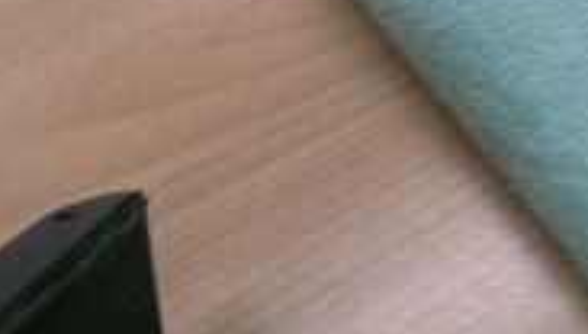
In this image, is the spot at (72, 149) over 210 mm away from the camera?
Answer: No.
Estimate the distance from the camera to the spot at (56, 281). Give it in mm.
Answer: The camera sees the spot at (56, 281) at a depth of 79 mm.
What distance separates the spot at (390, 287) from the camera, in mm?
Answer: In this image, the depth of the spot at (390, 287) is roughly 112 mm.
